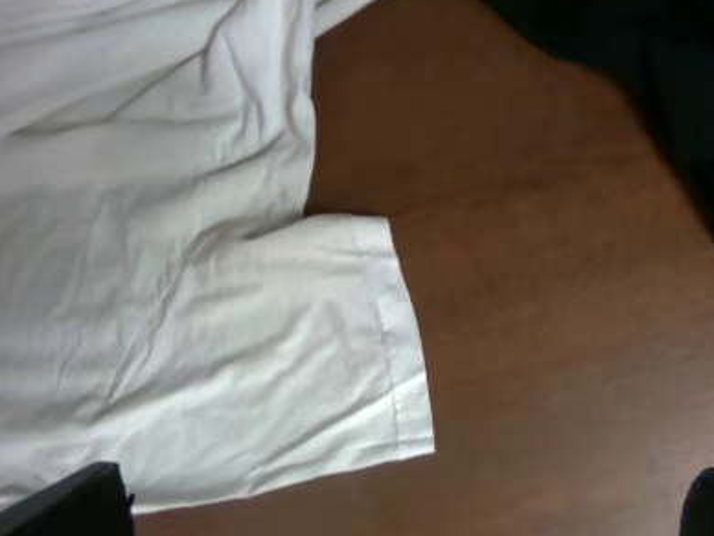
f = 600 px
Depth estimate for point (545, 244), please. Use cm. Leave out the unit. 35.6
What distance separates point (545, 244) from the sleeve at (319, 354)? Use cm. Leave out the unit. 15.3
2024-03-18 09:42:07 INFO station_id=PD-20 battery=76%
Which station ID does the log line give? The station ID is PD-20.
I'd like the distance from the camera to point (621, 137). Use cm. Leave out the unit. 35.7
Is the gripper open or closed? The gripper is open.
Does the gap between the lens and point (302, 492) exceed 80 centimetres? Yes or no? No.
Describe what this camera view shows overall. A white garment, apparently a shirt with a short sleeve spread out, lies on a brown wooden-looking surface. A dark, out-of-focus area fills the upper right corner. Black gripper tips show at the lower left and lower right edges.
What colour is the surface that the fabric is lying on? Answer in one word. Brown
